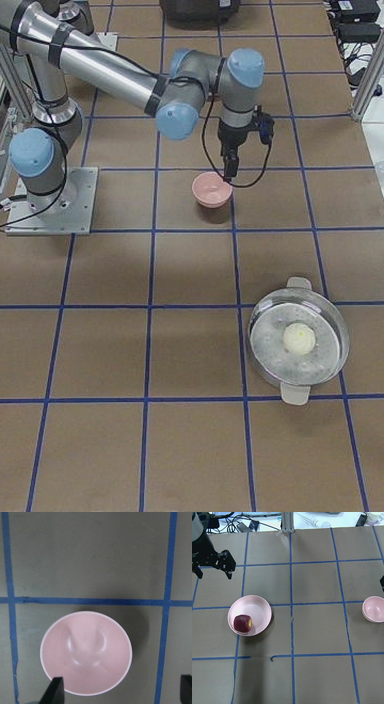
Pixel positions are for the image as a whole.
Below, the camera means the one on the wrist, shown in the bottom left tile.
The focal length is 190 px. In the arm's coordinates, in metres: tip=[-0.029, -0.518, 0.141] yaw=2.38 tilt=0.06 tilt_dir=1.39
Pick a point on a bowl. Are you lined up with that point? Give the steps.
Bowl: at (86, 654)
Where the gripper would land: (112, 637)
Error right in the image ≈ -0.042 m
Error up in the image ≈ -0.031 m
Image right, in the arm's axes = (cos(yaw), sin(yaw)) = (cos(2.38), sin(2.38)) = (-0.724, 0.690)
Image up, in the arm's axes = (-sin(yaw), cos(yaw)) = (-0.690, -0.724)
Move = error right × image right + error up × image up = -0.042 × (-0.724, 0.690) + (-0.031) × (-0.690, -0.724) = (0.052, -0.007) m
New position = tip + move = (-0.029, -0.518) + (0.052, -0.007) = (0.023, -0.525) m
Distance to move = √(0.052² + (-0.007)²) = 0.052 m
Lined up (within 0.02 m)? 0.052 ≥ 0.02, so no
